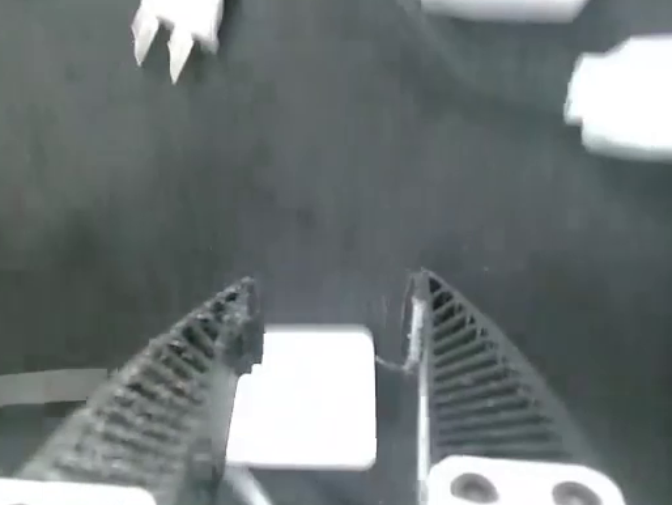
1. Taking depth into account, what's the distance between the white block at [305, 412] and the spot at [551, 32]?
0.138 m
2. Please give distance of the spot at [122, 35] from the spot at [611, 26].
0.155 m
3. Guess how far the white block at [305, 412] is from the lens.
0.175 m
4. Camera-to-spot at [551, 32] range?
0.185 m
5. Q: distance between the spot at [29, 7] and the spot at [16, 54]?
0.017 m
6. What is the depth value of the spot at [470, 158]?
0.185 m
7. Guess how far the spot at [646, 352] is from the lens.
0.183 m
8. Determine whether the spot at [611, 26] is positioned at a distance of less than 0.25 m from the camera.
yes
